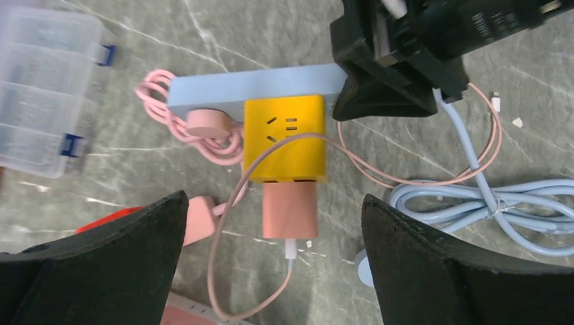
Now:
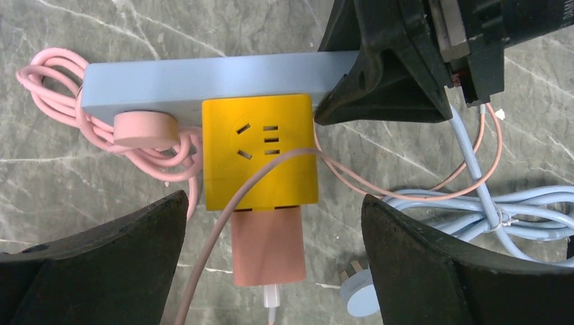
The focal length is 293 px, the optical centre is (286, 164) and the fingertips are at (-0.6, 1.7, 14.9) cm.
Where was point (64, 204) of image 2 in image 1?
[157, 181]
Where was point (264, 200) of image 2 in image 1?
[282, 172]
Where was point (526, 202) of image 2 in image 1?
[527, 193]
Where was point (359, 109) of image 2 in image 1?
[362, 106]
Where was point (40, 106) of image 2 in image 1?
[149, 111]
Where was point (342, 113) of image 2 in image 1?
[351, 110]
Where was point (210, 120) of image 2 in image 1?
[249, 115]
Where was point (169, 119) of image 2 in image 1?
[223, 115]
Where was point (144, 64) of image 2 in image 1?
[209, 76]
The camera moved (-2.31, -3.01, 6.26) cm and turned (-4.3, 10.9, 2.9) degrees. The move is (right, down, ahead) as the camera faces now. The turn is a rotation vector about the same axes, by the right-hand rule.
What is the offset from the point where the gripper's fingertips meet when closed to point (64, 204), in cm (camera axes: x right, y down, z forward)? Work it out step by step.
Match in image 1: (157, 181)
Lens distortion: small
Without the rotation = (157, 181) rotated by (4.3, -10.9, -2.9) degrees = (84, 168)
Parallax in y = 168 - 204 = -36 px
Pixels from centre = 168 - 164 = 4 px
Depth = (focal length × move down - pixels from centre × move ahead) / parallax = (293 × (-3.01) - 4 × 6.26) / (-36) = (-881.93 - 25.04) / (-36) = -906.97 / (-36) = 25.2 cm
Right of the camera ≈ -19.3 cm
Down from the camera ≈ 3.5 cm
From the fingertips = (right, down, depth) - fingertips = (-19.3, 3.5, 25.2) - (-0.6, 1.7, 14.9) = (-18.7, 1.8, 10.3) cm
Between the fingers? no
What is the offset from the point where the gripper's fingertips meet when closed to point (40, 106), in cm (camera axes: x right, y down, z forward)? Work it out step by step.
Match in image 1: (149, 111)
Lens distortion: small
Without the rotation = (149, 111) rotated by (4.3, -10.9, -2.9) degrees = (67, 90)
Parallax in x = 67 - 40 = 27 px
Pixels from centre = 67 - 286 = -219 px
Depth = (focal length × move right - pixels from centre × move ahead) / parallax = (293 × (-2.31) - (-219) × 6.26) / 27 = (-676.83 - (-1370.94)) / 27 = 694.11 / 27 = 25.7 cm
Right of the camera ≈ -21.8 cm
Down from the camera ≈ -5.1 cm
From the fingertips = (right, down, depth) - fingertips = (-21.8, -5.1, 25.7) - (-0.6, 1.7, 14.9) = (-21.2, -6.8, 10.8) cm
Between the fingers? no
